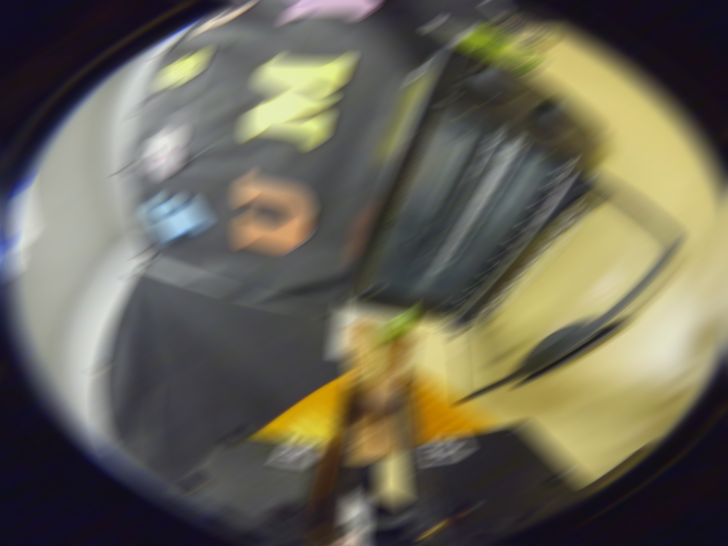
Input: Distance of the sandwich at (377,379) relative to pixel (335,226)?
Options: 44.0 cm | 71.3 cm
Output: 71.3 cm
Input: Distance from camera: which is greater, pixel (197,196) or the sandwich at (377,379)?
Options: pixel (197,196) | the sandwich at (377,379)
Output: pixel (197,196)
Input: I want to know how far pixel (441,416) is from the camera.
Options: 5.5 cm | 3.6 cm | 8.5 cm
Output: 8.5 cm
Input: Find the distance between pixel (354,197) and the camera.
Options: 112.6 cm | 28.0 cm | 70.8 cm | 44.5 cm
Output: 70.8 cm
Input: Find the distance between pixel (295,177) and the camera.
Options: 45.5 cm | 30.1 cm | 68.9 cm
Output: 68.9 cm
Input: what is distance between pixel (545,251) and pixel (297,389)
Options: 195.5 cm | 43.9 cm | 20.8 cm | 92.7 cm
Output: 92.7 cm
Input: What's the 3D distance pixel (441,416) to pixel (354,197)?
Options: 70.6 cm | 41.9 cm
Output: 70.6 cm
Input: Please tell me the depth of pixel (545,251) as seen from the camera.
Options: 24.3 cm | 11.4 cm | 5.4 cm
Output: 24.3 cm
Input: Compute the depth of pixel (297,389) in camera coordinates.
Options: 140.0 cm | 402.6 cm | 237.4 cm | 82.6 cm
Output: 82.6 cm
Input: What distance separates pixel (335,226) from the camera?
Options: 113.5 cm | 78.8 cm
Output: 78.8 cm
